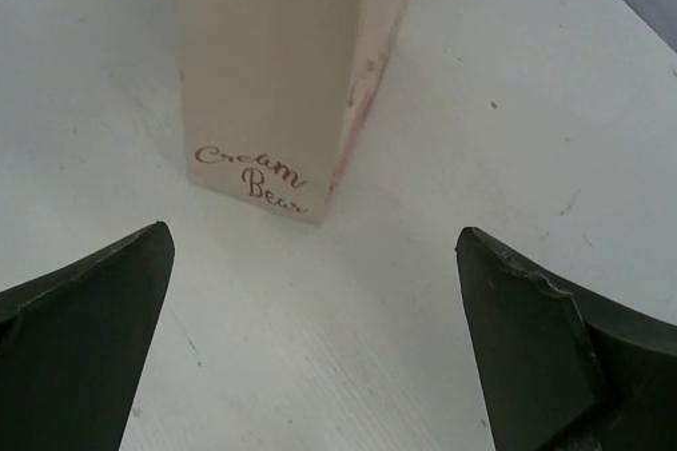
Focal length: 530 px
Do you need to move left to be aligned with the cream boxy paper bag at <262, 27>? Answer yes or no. yes
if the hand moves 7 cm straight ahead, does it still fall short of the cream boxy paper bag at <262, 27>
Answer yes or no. yes
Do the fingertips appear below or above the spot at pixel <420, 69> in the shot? below
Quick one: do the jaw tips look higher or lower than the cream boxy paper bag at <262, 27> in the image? lower
